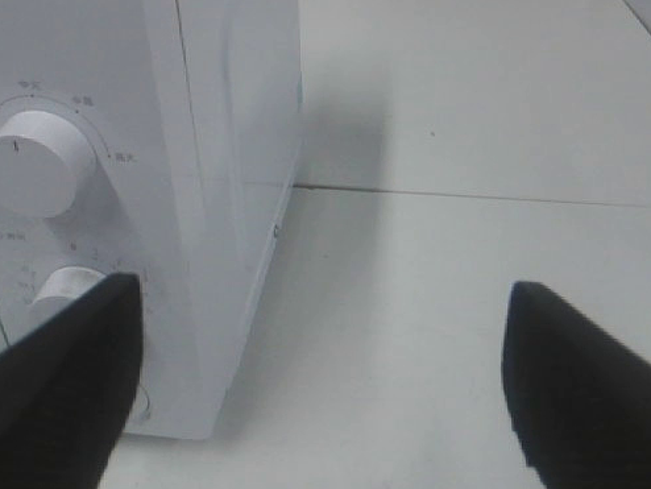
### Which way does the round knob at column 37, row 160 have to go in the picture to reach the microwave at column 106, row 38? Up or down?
Up

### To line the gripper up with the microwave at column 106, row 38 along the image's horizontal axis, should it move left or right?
Left

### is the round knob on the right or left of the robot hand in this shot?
Left

